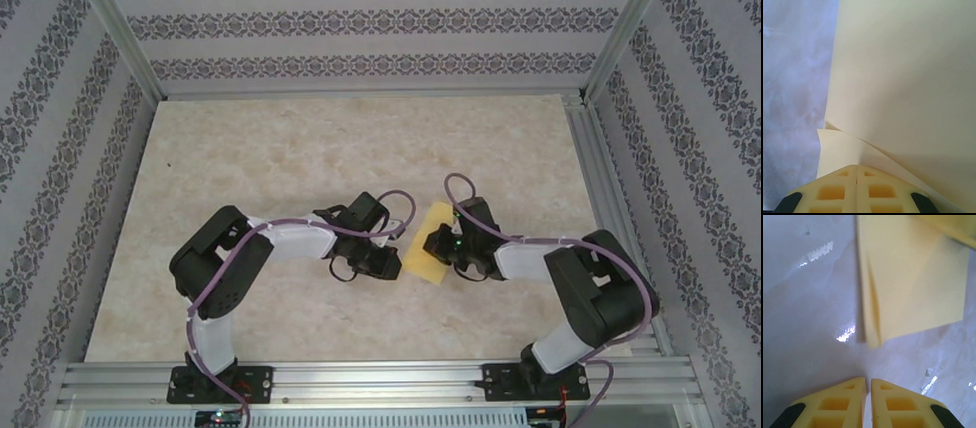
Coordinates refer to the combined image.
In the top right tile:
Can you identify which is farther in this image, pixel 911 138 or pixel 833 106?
pixel 833 106

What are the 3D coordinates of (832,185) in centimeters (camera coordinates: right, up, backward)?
(-1.5, -3.2, -6.9)

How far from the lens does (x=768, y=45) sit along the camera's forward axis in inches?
5.37

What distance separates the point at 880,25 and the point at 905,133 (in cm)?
4.6

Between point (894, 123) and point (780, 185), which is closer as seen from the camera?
point (894, 123)

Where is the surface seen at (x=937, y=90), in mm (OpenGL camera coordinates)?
(23, 5, -63)

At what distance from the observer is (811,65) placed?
0.352 ft

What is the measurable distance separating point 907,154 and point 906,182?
1.2cm

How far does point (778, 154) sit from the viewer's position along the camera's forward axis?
0.502ft

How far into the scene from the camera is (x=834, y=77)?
97mm

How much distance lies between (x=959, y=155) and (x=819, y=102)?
7.9 centimetres

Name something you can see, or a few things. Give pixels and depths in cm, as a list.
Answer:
- paper [914,79]: 6.7 cm

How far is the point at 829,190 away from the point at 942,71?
0.062 meters

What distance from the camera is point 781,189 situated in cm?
15.9

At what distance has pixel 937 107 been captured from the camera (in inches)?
2.48

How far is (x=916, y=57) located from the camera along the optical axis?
66mm

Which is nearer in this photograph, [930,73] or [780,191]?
[930,73]

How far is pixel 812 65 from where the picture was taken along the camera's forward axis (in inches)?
4.18
